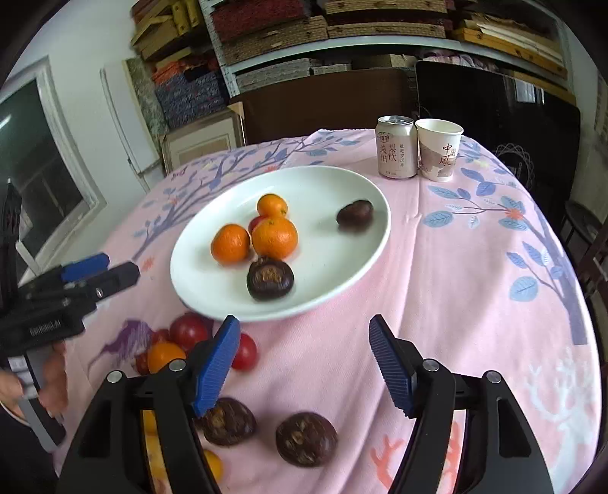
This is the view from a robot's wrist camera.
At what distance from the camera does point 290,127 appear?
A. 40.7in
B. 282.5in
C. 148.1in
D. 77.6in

A

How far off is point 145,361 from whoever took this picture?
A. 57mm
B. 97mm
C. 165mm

C

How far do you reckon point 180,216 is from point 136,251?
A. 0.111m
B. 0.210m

A

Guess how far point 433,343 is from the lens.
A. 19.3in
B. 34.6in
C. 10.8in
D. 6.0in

D

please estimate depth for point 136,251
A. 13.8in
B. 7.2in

A

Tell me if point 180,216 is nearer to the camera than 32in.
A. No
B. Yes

B

